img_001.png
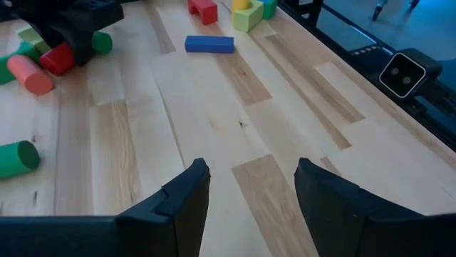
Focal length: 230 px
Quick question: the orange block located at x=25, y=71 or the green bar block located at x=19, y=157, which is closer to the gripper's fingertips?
the green bar block
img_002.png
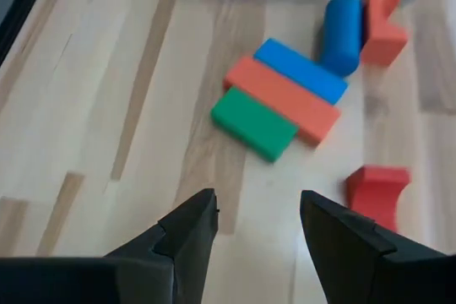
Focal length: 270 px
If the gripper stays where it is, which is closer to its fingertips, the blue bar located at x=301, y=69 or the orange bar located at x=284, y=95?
the orange bar
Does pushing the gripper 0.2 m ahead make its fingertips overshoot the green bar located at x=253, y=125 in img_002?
yes
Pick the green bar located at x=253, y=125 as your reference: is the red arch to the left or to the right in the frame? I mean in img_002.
right
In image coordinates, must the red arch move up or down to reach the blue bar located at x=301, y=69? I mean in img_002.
up
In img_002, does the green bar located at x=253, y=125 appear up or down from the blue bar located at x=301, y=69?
down
